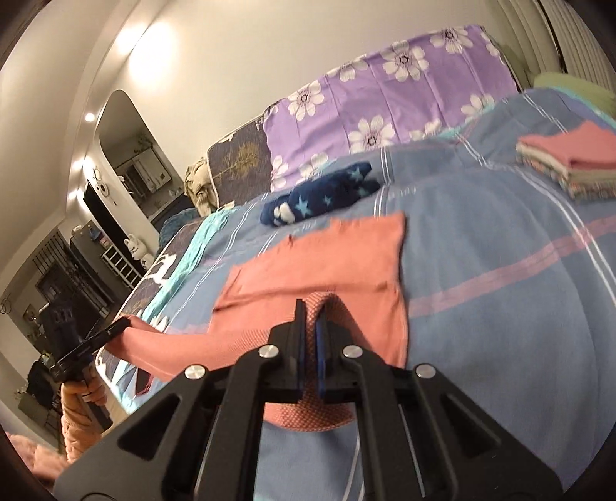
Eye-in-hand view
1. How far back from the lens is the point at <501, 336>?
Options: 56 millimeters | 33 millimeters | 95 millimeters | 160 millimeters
160 millimeters
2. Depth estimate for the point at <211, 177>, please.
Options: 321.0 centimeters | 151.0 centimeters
151.0 centimeters
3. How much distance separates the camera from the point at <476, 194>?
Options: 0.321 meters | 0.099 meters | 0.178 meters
0.321 meters
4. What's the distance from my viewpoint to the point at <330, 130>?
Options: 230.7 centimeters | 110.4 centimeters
110.4 centimeters
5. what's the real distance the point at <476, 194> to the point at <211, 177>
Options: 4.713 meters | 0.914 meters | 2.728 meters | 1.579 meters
1.579 meters
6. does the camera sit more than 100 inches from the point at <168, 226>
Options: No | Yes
No
